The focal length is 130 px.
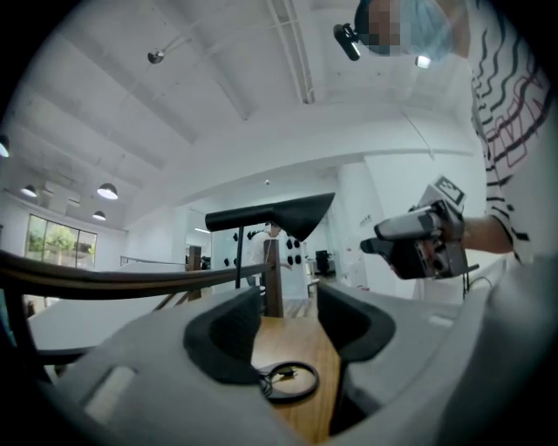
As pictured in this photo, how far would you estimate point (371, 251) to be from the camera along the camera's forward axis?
19.9 centimetres

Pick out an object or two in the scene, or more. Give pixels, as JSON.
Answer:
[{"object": "base ring", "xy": [292, 381]}]

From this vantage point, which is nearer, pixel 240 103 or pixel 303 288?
pixel 240 103

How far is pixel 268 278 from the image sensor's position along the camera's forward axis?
4.387 feet

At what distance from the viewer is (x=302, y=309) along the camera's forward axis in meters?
2.45

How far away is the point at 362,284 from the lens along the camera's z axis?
2.00m

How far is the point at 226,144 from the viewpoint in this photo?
7.172 ft

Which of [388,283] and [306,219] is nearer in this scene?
[306,219]

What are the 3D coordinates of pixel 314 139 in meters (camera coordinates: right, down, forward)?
(0.408, -1.152, 1.663)

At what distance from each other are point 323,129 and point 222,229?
208.9cm

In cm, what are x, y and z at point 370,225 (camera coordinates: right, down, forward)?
(120.7, 5.6, 166.9)

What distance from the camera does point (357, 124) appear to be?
156.5cm

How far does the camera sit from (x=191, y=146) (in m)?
2.59

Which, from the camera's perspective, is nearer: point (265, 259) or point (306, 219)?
point (306, 219)

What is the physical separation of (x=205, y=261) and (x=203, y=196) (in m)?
2.66

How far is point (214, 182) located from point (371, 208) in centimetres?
240.4

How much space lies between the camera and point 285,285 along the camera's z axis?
10.675 ft

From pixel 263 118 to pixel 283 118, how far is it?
1.380 feet
